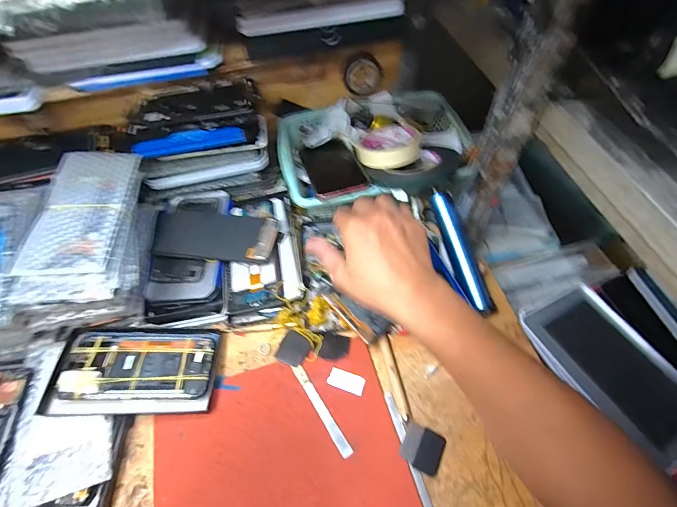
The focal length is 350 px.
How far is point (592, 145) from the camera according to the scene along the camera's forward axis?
0.26 m

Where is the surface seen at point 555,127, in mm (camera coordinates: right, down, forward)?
(185, -107, 296)

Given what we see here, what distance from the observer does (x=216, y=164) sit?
49.1cm

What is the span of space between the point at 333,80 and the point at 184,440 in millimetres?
512

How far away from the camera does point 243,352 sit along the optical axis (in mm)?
425

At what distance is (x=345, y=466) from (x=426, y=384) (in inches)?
4.72

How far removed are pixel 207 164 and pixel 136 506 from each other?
0.40 meters

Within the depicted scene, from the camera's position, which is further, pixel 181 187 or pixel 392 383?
pixel 181 187

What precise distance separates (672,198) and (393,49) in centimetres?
38.5

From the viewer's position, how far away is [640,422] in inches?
13.30

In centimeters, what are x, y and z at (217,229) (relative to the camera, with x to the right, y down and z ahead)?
(-16.5, -3.3, 47.5)

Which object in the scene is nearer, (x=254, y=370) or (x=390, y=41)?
(x=254, y=370)

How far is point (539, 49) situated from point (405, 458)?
1.235 feet

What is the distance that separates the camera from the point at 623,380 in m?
0.36

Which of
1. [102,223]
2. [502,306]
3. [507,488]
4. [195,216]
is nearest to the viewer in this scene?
[507,488]

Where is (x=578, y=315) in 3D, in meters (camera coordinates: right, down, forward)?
(0.282, 0.073, 0.407)

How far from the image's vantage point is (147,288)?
43.8 cm

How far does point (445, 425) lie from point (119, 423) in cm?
35.1

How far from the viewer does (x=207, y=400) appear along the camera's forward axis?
0.38 m

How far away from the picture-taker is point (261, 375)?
0.40 m

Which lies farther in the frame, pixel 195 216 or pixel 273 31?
pixel 195 216

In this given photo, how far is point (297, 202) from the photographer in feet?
1.51

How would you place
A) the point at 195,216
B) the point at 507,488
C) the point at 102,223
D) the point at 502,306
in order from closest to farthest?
the point at 507,488 < the point at 102,223 < the point at 502,306 < the point at 195,216
